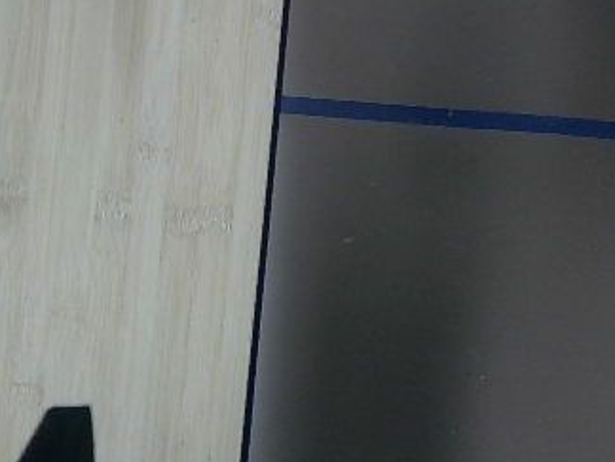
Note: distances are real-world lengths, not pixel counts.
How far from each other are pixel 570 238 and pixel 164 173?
232mm

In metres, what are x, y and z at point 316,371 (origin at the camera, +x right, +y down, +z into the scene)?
(0.005, 0.080, 0.518)

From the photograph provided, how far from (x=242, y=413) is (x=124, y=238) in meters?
0.120

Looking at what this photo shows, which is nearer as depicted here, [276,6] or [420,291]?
[276,6]

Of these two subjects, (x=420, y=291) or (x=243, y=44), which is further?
(x=420, y=291)

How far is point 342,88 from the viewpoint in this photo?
19.42 inches

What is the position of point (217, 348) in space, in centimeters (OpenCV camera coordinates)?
(-5.1, 6.6, 50.2)

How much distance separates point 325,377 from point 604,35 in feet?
0.820

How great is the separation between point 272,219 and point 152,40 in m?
0.121

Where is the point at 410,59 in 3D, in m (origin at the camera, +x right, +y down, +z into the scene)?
(0.058, -0.096, 0.492)

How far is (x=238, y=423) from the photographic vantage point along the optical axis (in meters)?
0.510

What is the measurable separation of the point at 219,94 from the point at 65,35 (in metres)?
0.090

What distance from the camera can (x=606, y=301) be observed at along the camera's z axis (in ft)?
1.688

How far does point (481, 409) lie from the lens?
52.5 cm

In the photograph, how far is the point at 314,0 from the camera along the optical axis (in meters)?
0.485

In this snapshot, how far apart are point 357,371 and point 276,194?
0.370 ft

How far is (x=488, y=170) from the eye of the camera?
0.502 metres

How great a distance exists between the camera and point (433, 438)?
52.7 cm

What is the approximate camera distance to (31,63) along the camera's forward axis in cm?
47.1

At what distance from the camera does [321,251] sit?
0.507 metres
